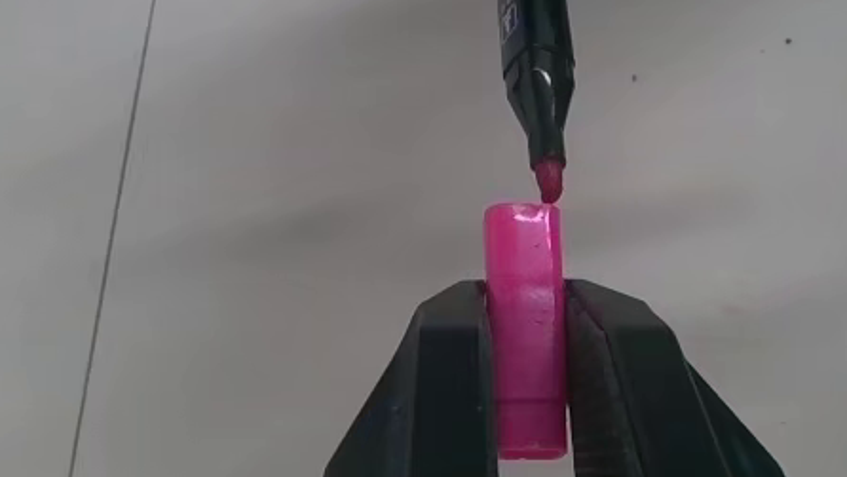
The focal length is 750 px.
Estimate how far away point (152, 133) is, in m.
0.25
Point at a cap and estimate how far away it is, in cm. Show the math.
Pixel: (525, 327)
Opposite edges: (520, 205), (533, 459)
Span in the image = √((533 - 520)² + (459 - 205)²) = 254 px
Real span ≈ 3.3 cm
Distance from the camera = focal length · real span / span in the image = 750 · 3.3 / 254 = 9.7 cm
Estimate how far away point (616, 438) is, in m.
0.07
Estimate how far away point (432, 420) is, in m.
0.07
